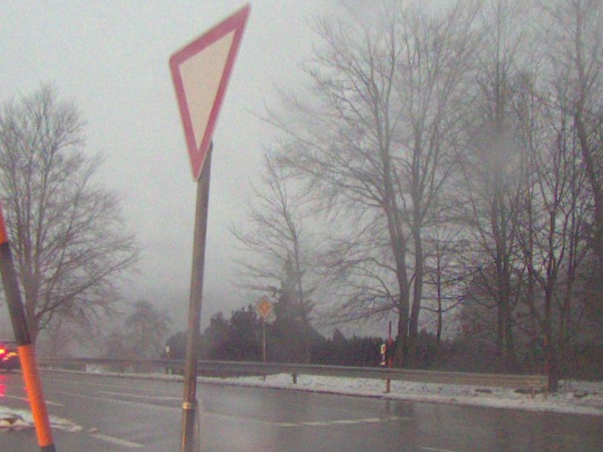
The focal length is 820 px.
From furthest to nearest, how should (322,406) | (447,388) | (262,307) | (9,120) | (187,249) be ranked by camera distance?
(262,307) > (447,388) > (322,406) > (187,249) > (9,120)

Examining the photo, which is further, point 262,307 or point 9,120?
point 262,307

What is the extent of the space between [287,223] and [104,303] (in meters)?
21.7

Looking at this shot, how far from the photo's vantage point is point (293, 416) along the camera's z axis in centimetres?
1487

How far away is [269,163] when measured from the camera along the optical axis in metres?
33.9

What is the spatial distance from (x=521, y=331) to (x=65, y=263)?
31213mm

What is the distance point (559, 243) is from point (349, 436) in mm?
15072

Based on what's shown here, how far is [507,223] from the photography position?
24632mm

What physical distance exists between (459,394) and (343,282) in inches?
410

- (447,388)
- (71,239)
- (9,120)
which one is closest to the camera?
(9,120)

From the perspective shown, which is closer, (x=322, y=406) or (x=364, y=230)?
(x=322, y=406)

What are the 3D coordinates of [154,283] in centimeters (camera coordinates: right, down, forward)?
(-71, 26, 390)

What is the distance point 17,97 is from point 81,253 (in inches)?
1751

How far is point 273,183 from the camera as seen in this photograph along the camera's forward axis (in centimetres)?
3399

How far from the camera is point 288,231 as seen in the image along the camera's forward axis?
33.8 m

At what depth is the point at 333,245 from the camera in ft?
104

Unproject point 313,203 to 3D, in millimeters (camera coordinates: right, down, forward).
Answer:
(413, -887, 36175)

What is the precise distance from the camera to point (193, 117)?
4.10 m

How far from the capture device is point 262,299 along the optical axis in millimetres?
27778

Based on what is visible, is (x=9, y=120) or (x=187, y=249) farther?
(x=187, y=249)

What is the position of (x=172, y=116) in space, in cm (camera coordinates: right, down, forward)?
(-66, -52, 416)

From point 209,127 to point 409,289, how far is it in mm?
29521

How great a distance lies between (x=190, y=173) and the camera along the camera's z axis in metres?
4.08
